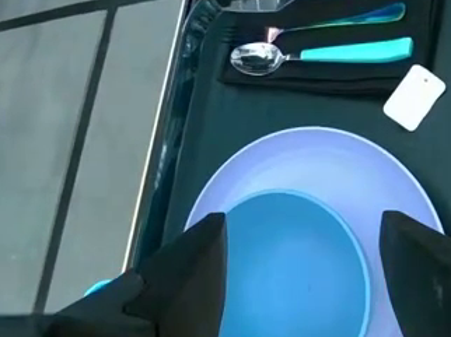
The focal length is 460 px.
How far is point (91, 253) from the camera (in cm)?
182.2
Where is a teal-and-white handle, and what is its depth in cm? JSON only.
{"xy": [390, 51], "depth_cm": 41.2}
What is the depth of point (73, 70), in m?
2.195
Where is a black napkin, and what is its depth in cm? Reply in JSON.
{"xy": [339, 79], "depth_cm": 43.7}
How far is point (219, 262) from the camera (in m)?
0.092
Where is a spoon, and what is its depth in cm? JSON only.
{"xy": [255, 58], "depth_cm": 49.6}
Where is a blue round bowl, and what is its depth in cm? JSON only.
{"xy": [296, 312], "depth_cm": 38.1}
